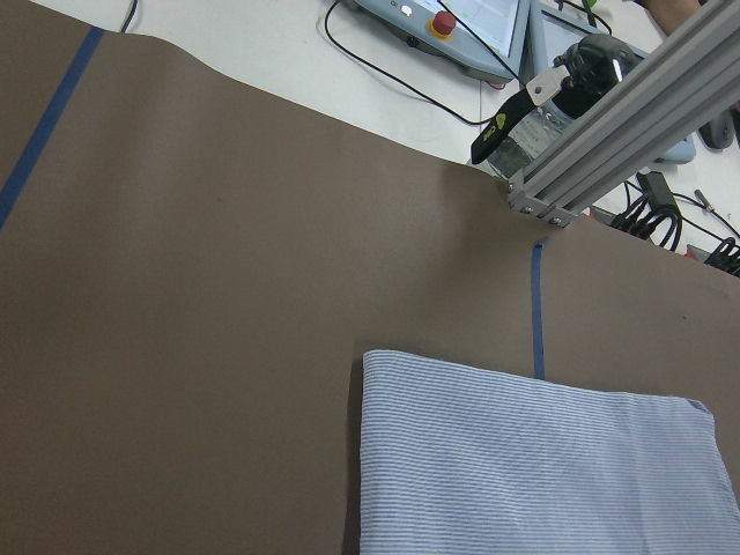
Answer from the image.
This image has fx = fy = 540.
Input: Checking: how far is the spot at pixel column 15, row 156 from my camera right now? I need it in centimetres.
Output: Its depth is about 33.9cm.
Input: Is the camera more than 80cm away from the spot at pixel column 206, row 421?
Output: no
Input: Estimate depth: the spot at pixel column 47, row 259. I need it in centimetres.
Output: Its depth is about 32.2cm.
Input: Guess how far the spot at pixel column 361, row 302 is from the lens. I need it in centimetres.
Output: It's 39.7cm away.
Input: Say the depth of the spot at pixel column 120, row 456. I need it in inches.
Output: Roughly 11.6in.
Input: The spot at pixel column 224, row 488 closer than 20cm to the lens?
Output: no
